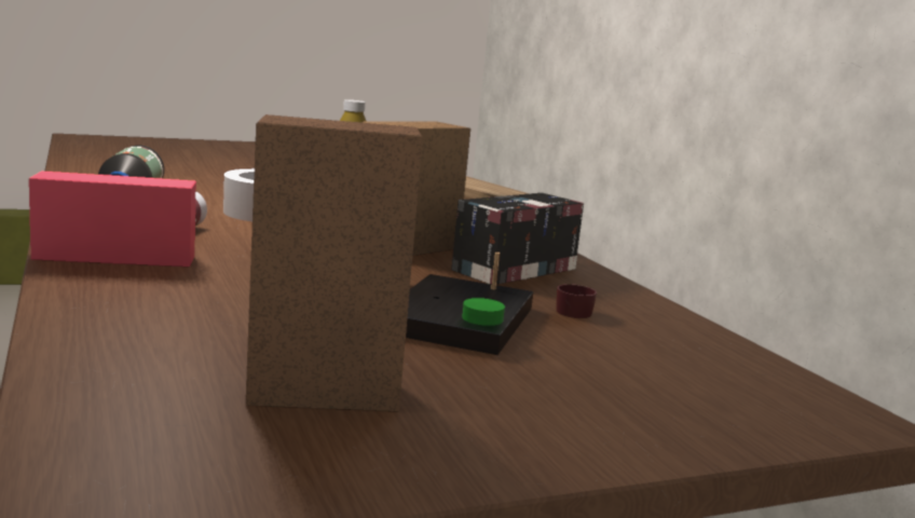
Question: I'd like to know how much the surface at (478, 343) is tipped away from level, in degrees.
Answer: 90

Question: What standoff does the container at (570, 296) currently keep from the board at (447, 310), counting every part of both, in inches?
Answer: 0.9

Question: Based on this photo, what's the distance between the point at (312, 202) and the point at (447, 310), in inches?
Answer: 9.3

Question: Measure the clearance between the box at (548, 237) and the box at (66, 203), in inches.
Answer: 10.5

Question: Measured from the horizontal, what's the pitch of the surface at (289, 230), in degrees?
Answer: 90

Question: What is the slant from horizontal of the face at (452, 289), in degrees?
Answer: 0

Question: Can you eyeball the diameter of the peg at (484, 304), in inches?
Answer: 1.4

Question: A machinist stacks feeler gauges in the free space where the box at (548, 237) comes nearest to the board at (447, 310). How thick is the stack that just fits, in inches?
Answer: 2.3

